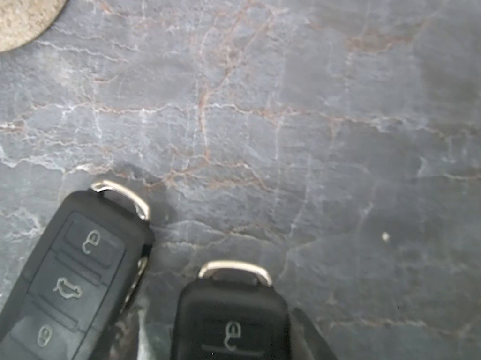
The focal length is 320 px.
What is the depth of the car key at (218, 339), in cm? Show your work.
Actual span ≈ 3.1 cm
Edge pixels: (172, 339), (288, 339)
Span in pixels = 288 - 172 = 116 px
Distance from the camera = focal length × actual span / span in pixels = 320 × 3.1 / 116 = 8.6 cm
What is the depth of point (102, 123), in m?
0.116
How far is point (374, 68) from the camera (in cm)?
10.7
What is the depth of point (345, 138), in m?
0.104
